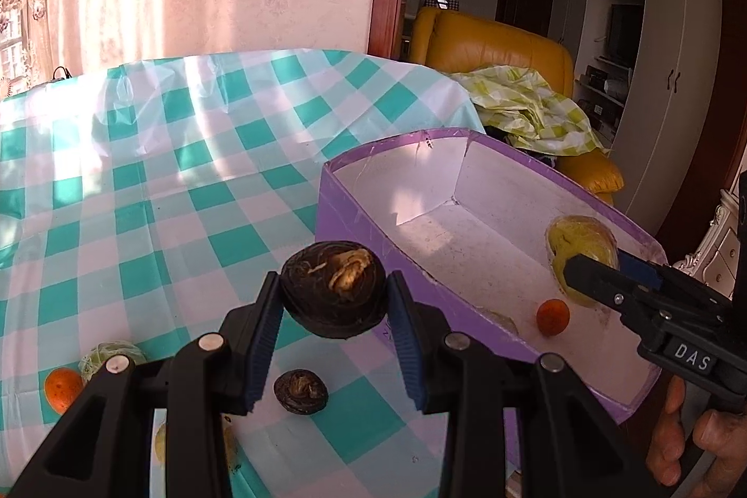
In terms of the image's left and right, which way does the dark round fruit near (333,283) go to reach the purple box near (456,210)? right
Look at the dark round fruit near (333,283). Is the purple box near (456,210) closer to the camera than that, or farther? farther
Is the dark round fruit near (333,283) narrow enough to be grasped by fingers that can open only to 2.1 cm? Nope
